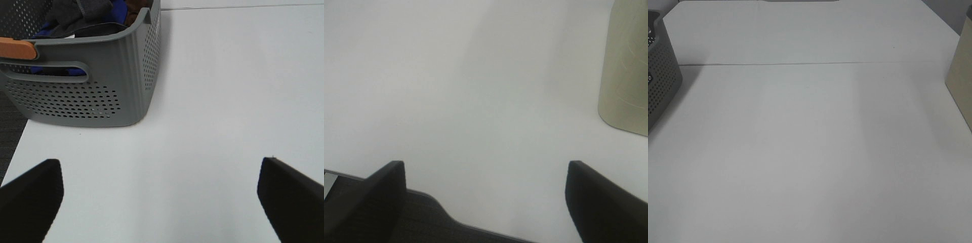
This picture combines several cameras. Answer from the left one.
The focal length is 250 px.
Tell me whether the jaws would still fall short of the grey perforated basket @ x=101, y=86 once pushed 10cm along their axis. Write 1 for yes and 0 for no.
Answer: 1
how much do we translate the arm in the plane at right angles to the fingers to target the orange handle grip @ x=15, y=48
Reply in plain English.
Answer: Move 16.7cm left and 3.6cm up to align with the orange handle grip @ x=15, y=48.
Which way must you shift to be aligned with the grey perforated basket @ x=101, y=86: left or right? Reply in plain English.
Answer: Left, as far as I can tell.
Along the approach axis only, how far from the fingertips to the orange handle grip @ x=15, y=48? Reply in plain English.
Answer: Close to 20.4cm.
